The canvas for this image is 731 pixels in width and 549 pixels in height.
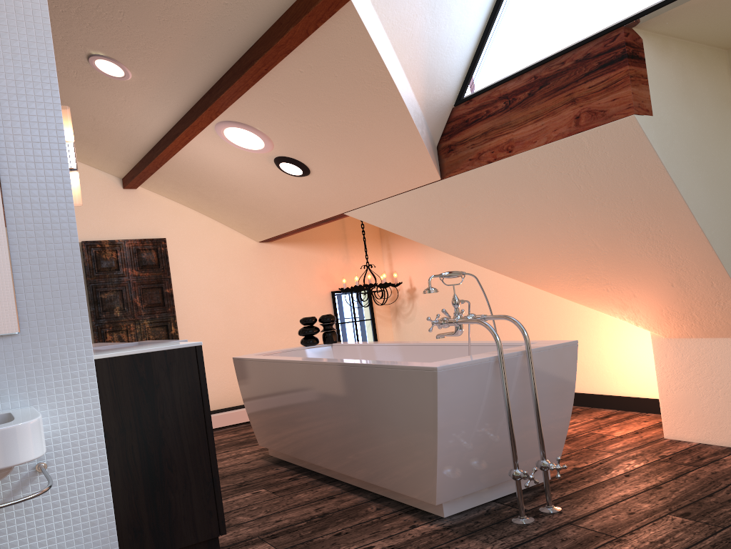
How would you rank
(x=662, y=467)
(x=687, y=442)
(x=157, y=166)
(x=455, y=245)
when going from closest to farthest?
(x=662, y=467), (x=687, y=442), (x=455, y=245), (x=157, y=166)

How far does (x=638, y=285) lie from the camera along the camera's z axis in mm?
3213

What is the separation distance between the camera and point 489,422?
2.54m

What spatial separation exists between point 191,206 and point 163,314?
94 centimetres

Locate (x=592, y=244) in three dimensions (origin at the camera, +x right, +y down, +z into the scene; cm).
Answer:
(115, -28, 320)

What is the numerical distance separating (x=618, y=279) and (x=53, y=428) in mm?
2707

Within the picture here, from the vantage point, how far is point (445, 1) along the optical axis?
293cm

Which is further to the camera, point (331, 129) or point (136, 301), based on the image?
point (136, 301)

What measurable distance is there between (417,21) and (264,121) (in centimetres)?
106

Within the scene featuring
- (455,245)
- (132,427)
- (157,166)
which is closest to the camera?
(132,427)

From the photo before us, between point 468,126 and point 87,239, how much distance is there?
126 inches

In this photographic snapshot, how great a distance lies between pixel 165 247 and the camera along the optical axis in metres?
5.22

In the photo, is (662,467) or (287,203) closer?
(662,467)

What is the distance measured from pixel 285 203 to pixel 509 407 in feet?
8.86

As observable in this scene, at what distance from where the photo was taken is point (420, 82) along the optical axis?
10.4 ft

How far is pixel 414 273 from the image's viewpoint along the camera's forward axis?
6.04 meters

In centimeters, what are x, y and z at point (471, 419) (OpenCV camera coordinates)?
(42, 47, 248)

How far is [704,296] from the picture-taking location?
9.85 feet

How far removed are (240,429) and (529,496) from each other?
292cm

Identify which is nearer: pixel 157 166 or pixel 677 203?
pixel 677 203

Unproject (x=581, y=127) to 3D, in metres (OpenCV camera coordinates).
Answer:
(0.94, -0.75, 2.77)

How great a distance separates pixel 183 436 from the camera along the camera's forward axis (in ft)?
6.77

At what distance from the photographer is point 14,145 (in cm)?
164
